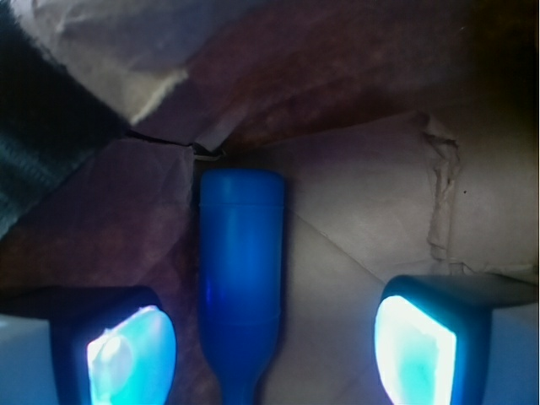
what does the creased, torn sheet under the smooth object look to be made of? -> It looks like it's made of brown paper.
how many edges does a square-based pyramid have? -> 8 edges
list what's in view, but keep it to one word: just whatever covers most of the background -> Paper
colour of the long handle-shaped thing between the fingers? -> Blue
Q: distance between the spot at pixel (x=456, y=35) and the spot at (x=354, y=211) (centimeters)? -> 7.1 centimeters
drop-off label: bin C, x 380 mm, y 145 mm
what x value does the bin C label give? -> The label gives x as 380 mm.
